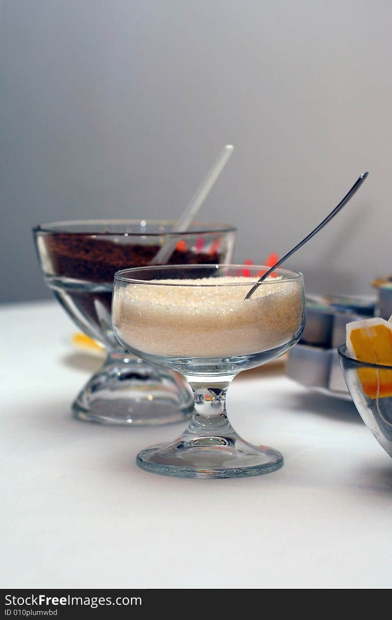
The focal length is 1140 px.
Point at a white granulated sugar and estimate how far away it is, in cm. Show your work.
Location: (208, 315)
Opposite edges: (113, 317), (301, 314)
Apparent size = √((301 − 113)² + (317 − 314)²) = 188 px
Physical size ≈ 9.2 cm
Distance = focal length × physical size / apparent size = 1140 × 9.2 / 188 = 55.8 cm
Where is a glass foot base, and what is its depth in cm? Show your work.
Location: (209, 459)
Opposite edges: (136, 457), (282, 459)
Apparent size = √((282 − 136)² + (459 − 457)²) = 146 px
Physical size ≈ 7.5 cm
Distance = focal length × physical size / apparent size = 1140 × 7.5 / 146 = 58.6 cm
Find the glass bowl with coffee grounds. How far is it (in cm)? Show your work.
Location: (90, 307)
Opposite edges: (116, 221), (131, 424)
Apparent size = √((131 − 116)² + (424 − 221)²) = 204 px
Physical size ≈ 12.3 cm
Distance = focal length × physical size / apparent size = 1140 × 12.3 / 204 = 68.7 cm
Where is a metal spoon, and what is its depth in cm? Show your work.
Location: (313, 231)
Opposite edges: (244, 300), (368, 174)
Apparent size = √((368 − 244)² + (300 − 174)²) = 177 px
Physical size ≈ 8.6 cm
Distance = focal length × physical size / apparent size = 1140 × 8.6 / 177 = 55.4 cm
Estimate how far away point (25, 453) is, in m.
0.61
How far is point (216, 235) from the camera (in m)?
0.70
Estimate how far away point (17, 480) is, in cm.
56.5
